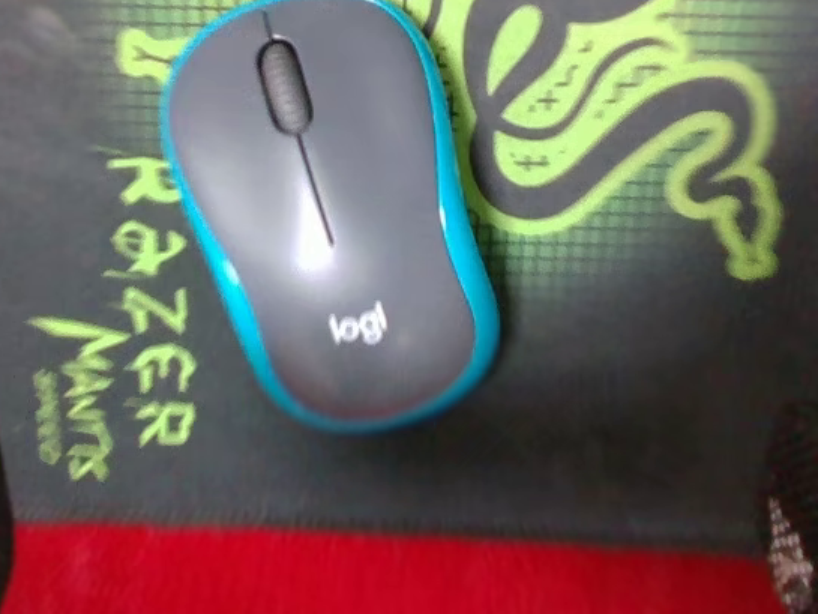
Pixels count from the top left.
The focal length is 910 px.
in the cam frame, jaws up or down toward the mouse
Up.

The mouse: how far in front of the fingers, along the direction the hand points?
6.5 centimetres.

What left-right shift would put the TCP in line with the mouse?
Left 1.0 centimetres.

